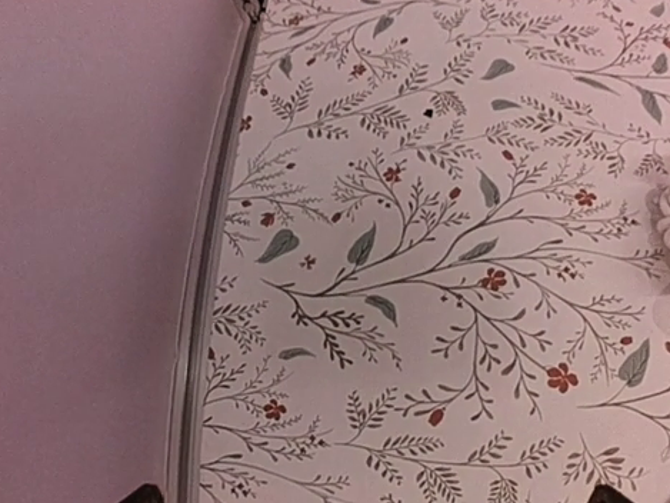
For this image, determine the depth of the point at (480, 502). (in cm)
24.7
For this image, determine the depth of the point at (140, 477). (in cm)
29.8
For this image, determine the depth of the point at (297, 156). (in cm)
37.5
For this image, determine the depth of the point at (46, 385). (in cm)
23.5
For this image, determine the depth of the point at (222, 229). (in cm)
36.9
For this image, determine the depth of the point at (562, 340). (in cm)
27.2
